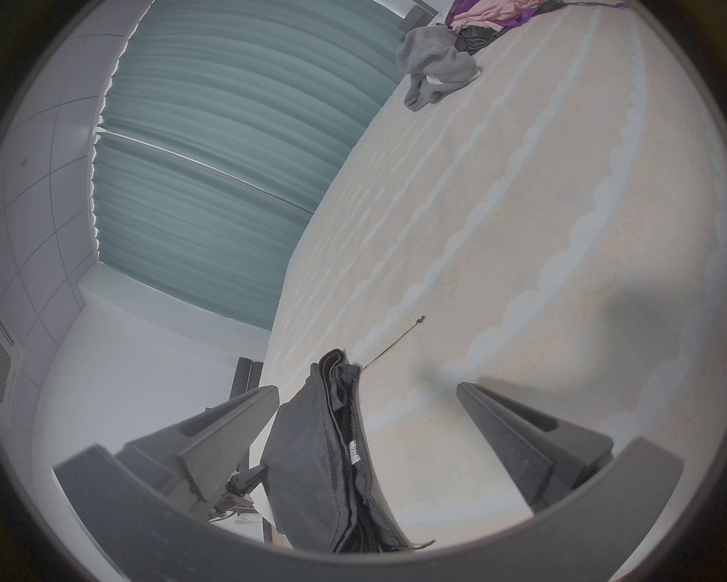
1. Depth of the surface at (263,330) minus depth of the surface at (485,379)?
87.1 inches
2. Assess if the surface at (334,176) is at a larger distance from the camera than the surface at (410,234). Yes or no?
yes
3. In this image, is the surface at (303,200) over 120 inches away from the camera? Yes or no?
no
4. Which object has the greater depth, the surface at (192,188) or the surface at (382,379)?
the surface at (192,188)
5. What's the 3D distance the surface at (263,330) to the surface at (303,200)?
66.3 inches
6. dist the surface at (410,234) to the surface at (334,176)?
57.1 inches
